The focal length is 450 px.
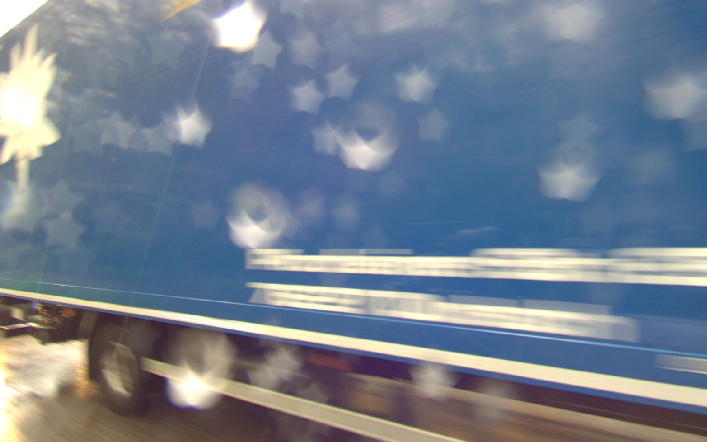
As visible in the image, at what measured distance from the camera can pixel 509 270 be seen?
1869 millimetres

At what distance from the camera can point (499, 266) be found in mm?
1900

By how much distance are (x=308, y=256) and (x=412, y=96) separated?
94 centimetres

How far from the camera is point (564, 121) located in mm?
1780

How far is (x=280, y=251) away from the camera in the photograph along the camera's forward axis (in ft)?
8.43

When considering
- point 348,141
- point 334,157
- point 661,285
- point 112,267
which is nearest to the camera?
point 661,285

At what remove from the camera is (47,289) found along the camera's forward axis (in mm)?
4406

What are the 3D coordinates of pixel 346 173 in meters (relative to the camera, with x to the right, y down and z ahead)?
(-0.04, -0.23, 2.26)

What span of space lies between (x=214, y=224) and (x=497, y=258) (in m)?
1.82

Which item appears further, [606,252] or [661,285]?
[606,252]

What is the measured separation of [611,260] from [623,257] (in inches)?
1.9

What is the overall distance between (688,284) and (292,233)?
1.72 m

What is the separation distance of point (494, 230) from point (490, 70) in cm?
64

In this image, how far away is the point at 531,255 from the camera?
1851 mm

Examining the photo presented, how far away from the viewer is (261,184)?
8.68 ft

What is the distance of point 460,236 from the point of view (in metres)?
1.99

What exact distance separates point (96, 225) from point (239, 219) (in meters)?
1.77

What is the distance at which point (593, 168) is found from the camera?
5.58ft

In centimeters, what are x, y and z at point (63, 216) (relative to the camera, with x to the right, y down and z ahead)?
(-274, -5, 412)

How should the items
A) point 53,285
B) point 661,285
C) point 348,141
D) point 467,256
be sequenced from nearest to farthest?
point 661,285 < point 467,256 < point 348,141 < point 53,285

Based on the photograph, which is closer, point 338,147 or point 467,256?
point 467,256

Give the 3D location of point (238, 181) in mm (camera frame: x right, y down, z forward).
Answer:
(-721, -238, 2798)

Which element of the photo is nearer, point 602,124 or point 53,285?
point 602,124
